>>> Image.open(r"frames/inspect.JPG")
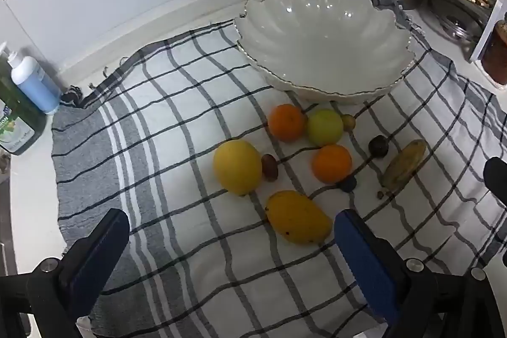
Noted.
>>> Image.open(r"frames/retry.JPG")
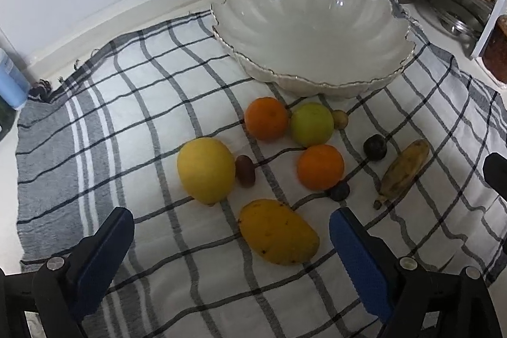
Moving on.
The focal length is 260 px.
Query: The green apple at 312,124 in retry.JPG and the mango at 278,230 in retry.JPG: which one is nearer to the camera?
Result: Between the green apple at 312,124 in retry.JPG and the mango at 278,230 in retry.JPG, the one that comes first in depth is the mango.
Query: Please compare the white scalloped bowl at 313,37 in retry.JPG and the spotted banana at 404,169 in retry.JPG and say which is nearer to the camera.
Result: Depth-wise, of the white scalloped bowl at 313,37 in retry.JPG and the spotted banana at 404,169 in retry.JPG, the nearer is the spotted banana.
